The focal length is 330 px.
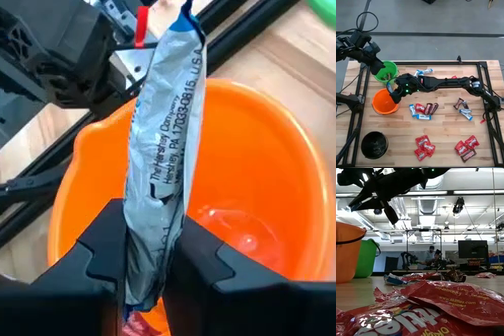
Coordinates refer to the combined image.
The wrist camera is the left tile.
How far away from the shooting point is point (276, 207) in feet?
0.841

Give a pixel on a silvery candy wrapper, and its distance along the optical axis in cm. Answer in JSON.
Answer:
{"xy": [163, 155], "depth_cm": 7.6}

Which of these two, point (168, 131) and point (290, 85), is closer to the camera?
point (168, 131)

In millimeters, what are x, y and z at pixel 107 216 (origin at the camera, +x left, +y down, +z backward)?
(17, 13, -89)

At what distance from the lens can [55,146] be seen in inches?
17.51

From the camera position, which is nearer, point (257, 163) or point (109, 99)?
point (257, 163)

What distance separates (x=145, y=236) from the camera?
0.082m

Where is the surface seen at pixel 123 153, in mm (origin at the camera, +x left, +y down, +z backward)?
(33, -11, -241)

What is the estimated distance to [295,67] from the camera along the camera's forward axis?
1.108 feet

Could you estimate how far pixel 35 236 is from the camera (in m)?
0.422

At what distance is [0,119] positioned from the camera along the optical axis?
2.272 meters

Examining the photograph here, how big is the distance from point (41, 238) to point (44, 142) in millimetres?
157

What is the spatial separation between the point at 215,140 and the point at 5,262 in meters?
0.353

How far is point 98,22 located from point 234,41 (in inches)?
6.02

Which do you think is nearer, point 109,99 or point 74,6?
point 74,6

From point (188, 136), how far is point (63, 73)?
24.9cm

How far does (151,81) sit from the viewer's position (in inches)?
2.95

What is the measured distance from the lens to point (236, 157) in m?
0.243
